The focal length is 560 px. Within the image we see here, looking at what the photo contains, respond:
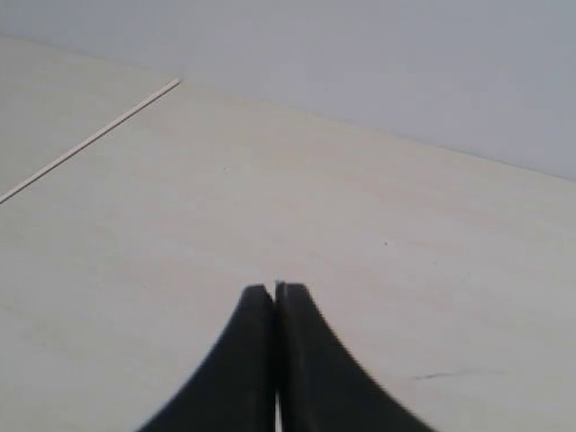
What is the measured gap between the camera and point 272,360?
0.309 ft

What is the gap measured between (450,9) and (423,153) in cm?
16.1

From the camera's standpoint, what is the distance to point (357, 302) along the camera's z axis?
0.43 meters

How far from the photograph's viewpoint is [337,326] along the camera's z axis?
1.332 feet

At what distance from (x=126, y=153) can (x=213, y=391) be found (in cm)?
51.2

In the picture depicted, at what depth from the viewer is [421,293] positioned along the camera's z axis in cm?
44.8

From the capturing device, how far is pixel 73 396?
1.082 feet

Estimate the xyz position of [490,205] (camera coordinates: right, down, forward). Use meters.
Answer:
(0.203, -0.012, 0.575)

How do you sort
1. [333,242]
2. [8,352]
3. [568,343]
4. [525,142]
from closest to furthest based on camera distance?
[8,352] < [568,343] < [333,242] < [525,142]

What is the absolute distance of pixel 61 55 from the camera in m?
0.75

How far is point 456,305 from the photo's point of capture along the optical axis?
0.44m

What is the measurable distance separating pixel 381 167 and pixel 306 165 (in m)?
0.08

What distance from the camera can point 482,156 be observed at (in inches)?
25.48

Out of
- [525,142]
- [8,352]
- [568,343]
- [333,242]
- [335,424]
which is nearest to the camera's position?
[335,424]

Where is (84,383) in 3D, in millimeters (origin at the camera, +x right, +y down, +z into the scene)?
(-120, 98, 338)

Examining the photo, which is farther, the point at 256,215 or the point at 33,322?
the point at 256,215

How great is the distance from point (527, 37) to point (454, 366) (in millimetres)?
345

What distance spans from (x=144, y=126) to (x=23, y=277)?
0.26 meters

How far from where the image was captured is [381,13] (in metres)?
0.59

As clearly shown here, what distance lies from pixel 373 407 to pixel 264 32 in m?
0.62

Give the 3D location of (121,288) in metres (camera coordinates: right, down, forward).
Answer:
(-0.119, 0.052, 0.405)

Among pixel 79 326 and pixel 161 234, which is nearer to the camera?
pixel 79 326

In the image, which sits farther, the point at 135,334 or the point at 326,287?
the point at 326,287
